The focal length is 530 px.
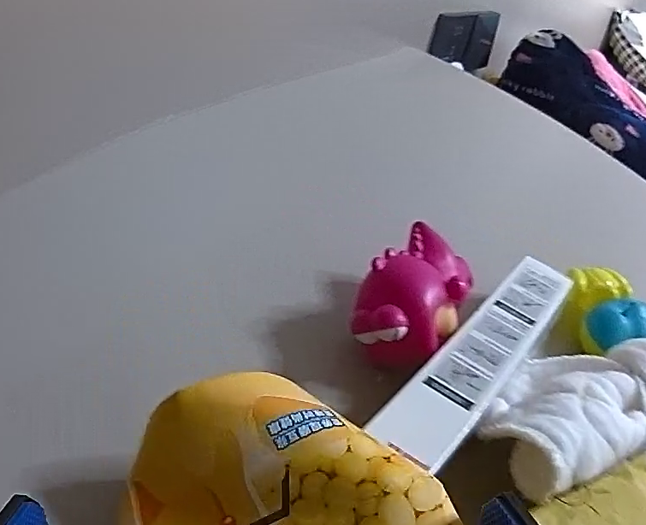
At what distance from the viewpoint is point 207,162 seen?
0.941ft

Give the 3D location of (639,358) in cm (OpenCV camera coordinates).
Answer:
(12.3, 3.0, 17.5)

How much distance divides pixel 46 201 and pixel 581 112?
61.0 cm

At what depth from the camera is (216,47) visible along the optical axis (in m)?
0.321

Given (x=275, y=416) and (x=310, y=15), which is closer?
(x=275, y=416)

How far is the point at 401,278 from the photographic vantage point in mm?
189

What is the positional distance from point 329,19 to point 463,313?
276mm

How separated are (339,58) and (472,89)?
0.423ft

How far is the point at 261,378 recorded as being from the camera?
12.9cm

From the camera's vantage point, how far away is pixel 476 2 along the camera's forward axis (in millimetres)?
585

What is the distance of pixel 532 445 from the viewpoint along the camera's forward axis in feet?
0.446

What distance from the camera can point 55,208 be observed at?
239 mm

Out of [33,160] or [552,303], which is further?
[33,160]

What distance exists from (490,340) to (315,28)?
0.988 ft

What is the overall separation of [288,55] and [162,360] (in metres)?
0.278

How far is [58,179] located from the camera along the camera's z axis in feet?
0.842

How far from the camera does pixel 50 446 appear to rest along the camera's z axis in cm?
15.1

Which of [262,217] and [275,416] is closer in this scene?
[275,416]

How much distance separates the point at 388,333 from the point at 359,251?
3.10 inches

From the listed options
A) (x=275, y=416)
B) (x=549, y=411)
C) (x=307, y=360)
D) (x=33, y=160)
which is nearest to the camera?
(x=275, y=416)

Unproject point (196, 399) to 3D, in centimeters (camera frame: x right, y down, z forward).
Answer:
(-3.1, 3.4, 12.5)

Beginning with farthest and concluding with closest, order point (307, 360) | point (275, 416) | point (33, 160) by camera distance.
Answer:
point (33, 160) > point (307, 360) > point (275, 416)

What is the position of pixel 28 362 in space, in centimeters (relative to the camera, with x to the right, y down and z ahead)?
(-10.9, 3.4, 17.2)
